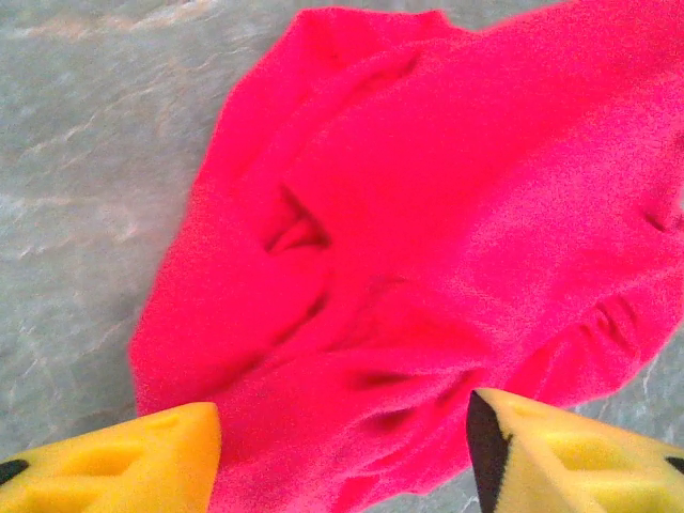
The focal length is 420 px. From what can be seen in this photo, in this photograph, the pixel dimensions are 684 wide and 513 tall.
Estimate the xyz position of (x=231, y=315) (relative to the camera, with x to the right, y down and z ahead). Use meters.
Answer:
(-0.042, 0.023, 0.166)

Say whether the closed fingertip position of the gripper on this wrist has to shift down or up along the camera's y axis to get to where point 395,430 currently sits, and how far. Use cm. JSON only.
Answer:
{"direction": "down", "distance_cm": 3.5}

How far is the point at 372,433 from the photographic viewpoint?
0.545ft

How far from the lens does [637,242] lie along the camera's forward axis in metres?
0.268

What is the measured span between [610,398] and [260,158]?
1.037 ft

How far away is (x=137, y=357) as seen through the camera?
6.15 inches

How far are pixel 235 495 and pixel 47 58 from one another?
20.7cm

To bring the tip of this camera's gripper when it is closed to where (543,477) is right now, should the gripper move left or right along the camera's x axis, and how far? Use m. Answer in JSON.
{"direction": "right", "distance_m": 0.029}

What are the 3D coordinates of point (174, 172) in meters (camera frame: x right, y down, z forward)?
(-0.082, -0.043, 0.211)

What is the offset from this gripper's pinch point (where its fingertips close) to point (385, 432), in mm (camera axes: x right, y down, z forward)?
(18, 35, 75)

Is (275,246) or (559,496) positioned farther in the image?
(275,246)

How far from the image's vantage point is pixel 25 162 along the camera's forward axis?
186 millimetres

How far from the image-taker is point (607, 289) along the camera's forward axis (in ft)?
0.865

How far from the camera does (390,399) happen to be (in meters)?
0.154

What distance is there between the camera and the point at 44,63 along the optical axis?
0.193 m

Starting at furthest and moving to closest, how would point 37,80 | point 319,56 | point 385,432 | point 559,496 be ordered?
1. point 319,56
2. point 37,80
3. point 385,432
4. point 559,496

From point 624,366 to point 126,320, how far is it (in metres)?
0.319

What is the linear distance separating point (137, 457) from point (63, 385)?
145 mm

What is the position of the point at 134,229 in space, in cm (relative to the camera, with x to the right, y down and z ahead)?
(-9.7, -1.4, 20.1)

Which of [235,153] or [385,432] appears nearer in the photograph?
[385,432]

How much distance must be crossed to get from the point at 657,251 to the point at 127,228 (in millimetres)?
315

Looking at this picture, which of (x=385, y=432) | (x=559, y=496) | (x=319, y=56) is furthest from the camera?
(x=319, y=56)

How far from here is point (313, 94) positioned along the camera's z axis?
21.9cm

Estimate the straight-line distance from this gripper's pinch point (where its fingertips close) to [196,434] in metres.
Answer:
0.031

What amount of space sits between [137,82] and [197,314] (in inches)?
5.01

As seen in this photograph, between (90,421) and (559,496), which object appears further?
(90,421)

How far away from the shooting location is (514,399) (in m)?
0.085
